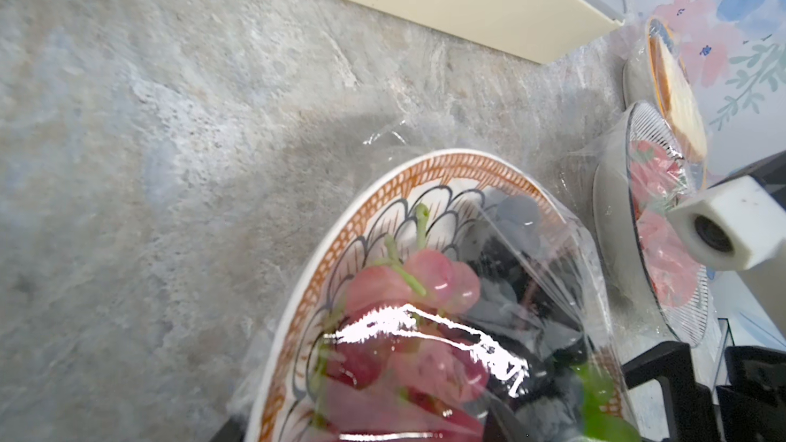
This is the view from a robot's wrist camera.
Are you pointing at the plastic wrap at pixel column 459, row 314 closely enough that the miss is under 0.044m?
Yes
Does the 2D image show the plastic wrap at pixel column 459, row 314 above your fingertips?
Yes
